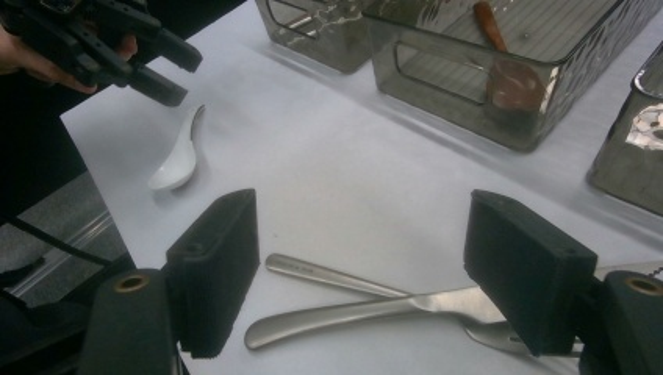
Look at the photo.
Q: Please determine how far apart the spot at pixel [91, 24] and the utensils near [351, 308] are. (in mm)
A: ~308 mm
Q: Please report the distance between the lens and the utensils near [351, 308]. (in mm)
A: ~202 mm
Q: Which one is deeper in the image, the spot at pixel [263, 307] or the spot at pixel [122, 121]?
A: the spot at pixel [122, 121]
Q: Can you measure the spot at pixel [130, 50] to the spot at pixel [110, 80]? (in mm)
A: ~64 mm
Q: The spot at pixel [130, 50] farther than the spot at pixel [110, 80] by? (in mm)
A: ~46 mm
